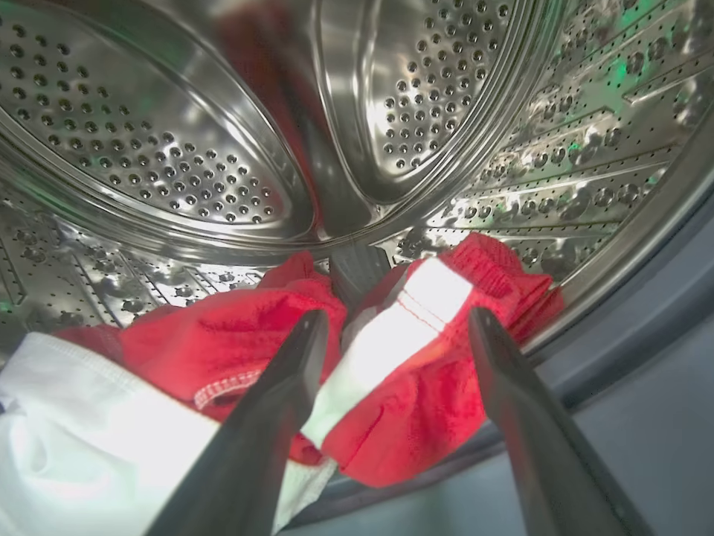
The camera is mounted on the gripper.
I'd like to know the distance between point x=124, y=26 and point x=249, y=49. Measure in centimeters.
Around 9.7 cm, point to point.
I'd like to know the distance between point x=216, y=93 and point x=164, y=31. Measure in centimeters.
Around 5.7 cm, point to point.
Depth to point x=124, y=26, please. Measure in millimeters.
Its depth is about 312 mm.
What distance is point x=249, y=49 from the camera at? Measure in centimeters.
I'd estimate 32.7 cm.
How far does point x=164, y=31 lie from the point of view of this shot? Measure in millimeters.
Depth: 317 mm.
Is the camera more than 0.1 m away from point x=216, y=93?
Yes.
